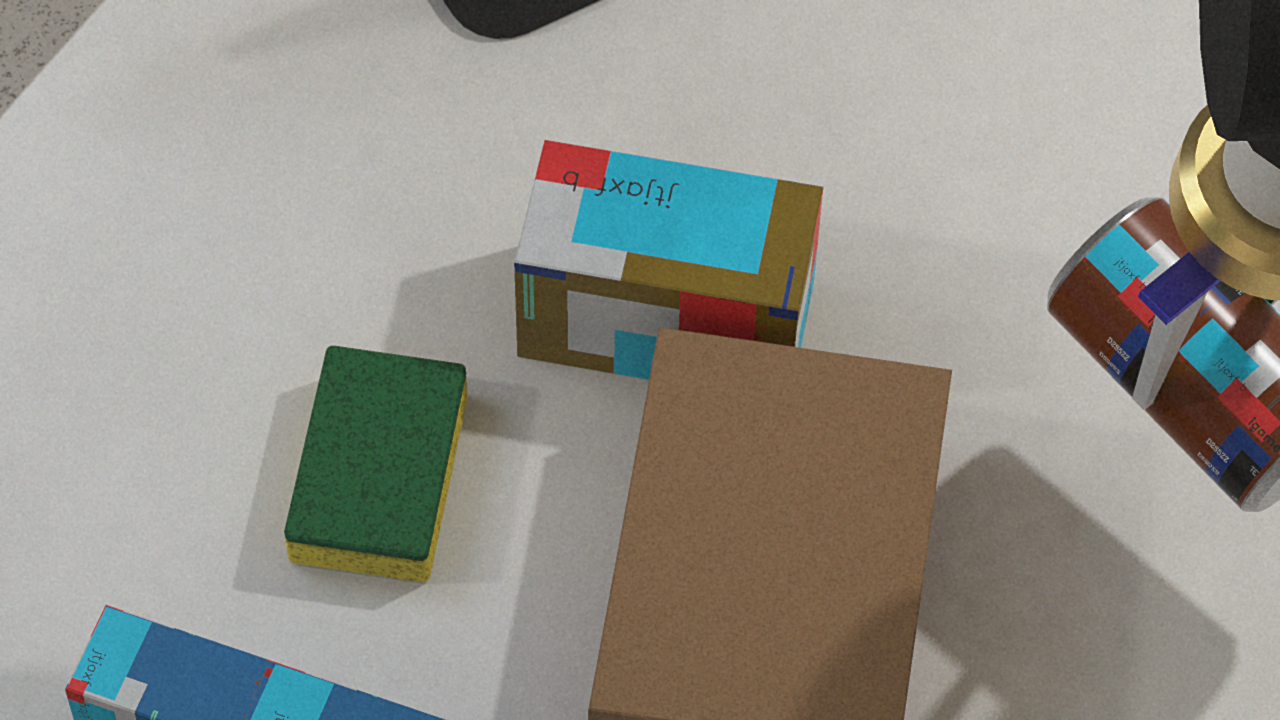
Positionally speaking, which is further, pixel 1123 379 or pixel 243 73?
pixel 243 73

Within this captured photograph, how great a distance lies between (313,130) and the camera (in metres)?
1.71

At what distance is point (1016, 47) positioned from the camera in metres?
1.73

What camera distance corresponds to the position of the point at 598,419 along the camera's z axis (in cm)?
163.2

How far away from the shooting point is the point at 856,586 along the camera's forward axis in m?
1.52

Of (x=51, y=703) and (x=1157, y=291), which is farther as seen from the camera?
(x=51, y=703)

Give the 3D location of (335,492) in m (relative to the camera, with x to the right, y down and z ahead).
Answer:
(-0.129, 0.056, 1.582)

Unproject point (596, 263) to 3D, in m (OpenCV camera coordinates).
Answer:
(-0.018, -0.041, 1.576)

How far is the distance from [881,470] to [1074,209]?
0.683ft

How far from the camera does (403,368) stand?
1.61 m

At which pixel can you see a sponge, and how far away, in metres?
(376,464), 1.589 metres

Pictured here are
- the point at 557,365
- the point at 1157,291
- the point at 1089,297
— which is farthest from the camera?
the point at 557,365

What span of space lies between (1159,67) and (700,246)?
0.898ft

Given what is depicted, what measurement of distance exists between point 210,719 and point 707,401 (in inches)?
10.01

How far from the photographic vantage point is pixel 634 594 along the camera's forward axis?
1.51 m

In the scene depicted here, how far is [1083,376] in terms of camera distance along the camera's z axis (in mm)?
1645

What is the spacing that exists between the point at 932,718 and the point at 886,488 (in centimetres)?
10.2

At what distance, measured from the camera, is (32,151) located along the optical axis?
1.70 metres
